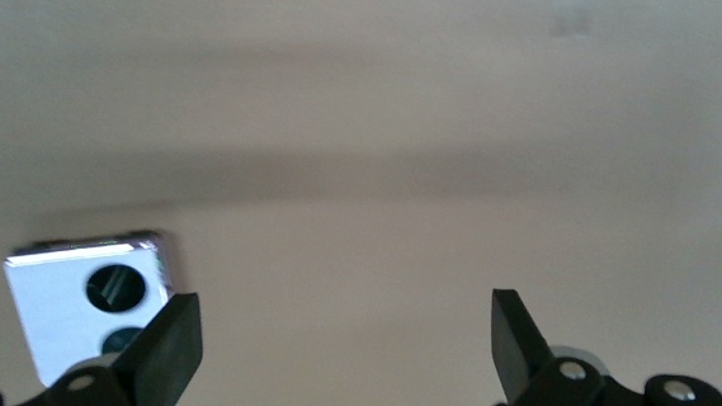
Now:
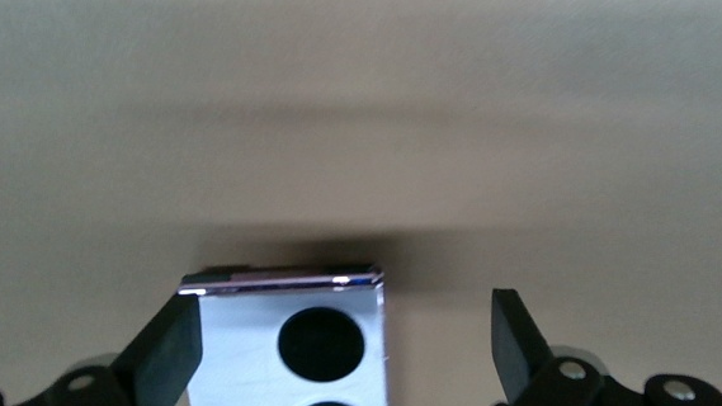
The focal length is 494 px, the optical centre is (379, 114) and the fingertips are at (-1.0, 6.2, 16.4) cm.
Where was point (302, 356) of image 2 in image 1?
[103, 297]
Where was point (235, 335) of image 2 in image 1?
[53, 286]
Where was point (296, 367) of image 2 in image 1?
[100, 304]
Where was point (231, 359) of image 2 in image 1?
[52, 302]
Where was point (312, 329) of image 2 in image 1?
[109, 278]
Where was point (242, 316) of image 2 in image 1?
[57, 273]
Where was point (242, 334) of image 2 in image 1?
[59, 285]
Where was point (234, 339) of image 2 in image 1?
[52, 288]
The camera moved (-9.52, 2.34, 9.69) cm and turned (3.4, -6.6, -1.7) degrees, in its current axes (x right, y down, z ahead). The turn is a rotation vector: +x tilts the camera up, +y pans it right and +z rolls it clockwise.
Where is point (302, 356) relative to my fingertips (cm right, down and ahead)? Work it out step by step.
Match in image 1: (103, 297)
Lens distortion: small
Corrected for the turn = (103, 297) rotated by (-3.4, 6.6, 1.7) degrees = (163, 313)
Disparity in x = 163 - 302 = -139 px
Pixels from centre = 163 - 379 = -216 px
Depth = (focal length · move right - pixels from centre · move ahead) / disparity = (494 · (-9.52) - (-216) · 9.69) / (-139) = (-4702.88 - (-2093.04)) / (-139) = -2609.84 / (-139) = 18.8 cm
Right of the camera = (x - centre x) · depth / focal length = (302 - 379) · 18.8 / 494 = -2.9 cm
Down from the camera = (y - centre y) · depth / focal length = (356 - 114) · 18.8 / 494 = 9.2 cm
Offset = (right, down, depth) - fingertips = (-2.9, 9.2, 18.8) - (-1.0, 6.2, 16.4) = (-1.9, 3.0, 2.4) cm
Is that point where the fingertips would close? no
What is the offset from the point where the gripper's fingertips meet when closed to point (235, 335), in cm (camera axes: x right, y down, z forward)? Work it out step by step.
Match in image 1: (53, 286)
Lens distortion: small
Corrected for the turn = (53, 286) rotated by (-3.4, 6.6, 1.7) degrees = (118, 298)
Disparity in x = 118 - 235 = -117 px
Pixels from centre = 118 - 379 = -261 px
Depth = (focal length · move right - pixels from centre · move ahead) / disparity = (494 · (-9.52) - (-261) · 9.69) / (-117) = (-4702.88 - (-2529.09)) / (-117) = -2173.79 / (-117) = 18.6 cm
Right of the camera ≈ -5.5 cm
Down from the camera ≈ 8.4 cm
Offset = (right, down, depth) - fingertips = (-5.5, 8.4, 18.6) - (-1.0, 6.2, 16.4) = (-4.5, 2.2, 2.2) cm
Is that point where the fingertips would close? no
